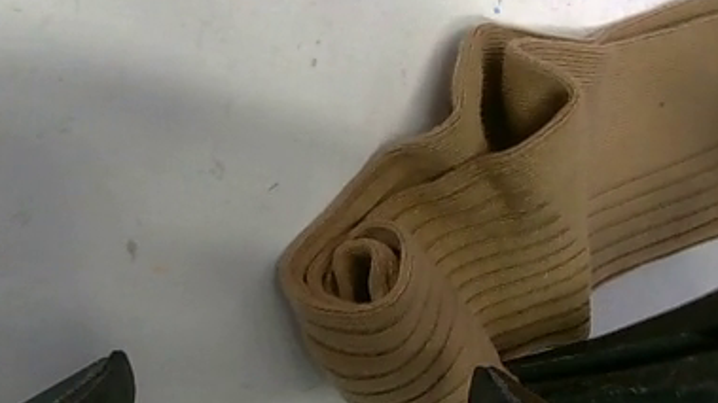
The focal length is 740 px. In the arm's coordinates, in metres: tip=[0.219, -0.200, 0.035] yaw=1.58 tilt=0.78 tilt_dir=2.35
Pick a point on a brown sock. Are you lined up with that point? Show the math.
Brown sock: at (703, 116)
Spot straight below the gripper: (230, 329)
Offset right in the image ≈ 0.159 m
Offset up in the image ≈ 0.039 m
Image right, in the arm's axes = (cos(yaw), sin(yaw)) = (cos(1.58), sin(1.58)) = (-0.009, 1.000)
Image up, in the arm's axes = (-sin(yaw), cos(yaw)) = (-1.000, -0.009)
Move = offset right · image right + offset up · image up = 0.159 · (-0.009, 1.000) + 0.039 · (-1.000, -0.009) = (-0.040, 0.159) m
Goal = tip + move = (0.219, -0.200) + (-0.040, 0.159) = (0.179, -0.041) m
Length of the move = √((-0.040)² + 0.159²) = 0.164 m
Lined up (within 0.02 m)? 0.164 ≥ 0.02, so no
